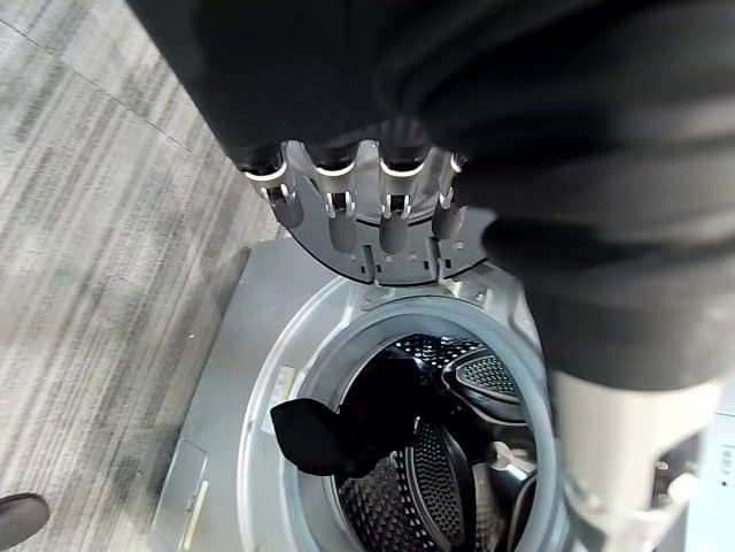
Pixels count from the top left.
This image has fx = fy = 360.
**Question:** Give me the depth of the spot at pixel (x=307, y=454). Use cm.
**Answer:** 43.7 cm

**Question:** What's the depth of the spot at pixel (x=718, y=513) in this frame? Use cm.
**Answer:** 23.1 cm

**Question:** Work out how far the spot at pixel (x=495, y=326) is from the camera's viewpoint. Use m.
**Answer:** 0.368 m

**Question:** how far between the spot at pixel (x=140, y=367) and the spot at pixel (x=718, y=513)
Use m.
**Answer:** 0.658 m

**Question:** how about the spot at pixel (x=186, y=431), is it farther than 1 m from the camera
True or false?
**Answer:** false

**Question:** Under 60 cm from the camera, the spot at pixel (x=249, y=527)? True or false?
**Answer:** true

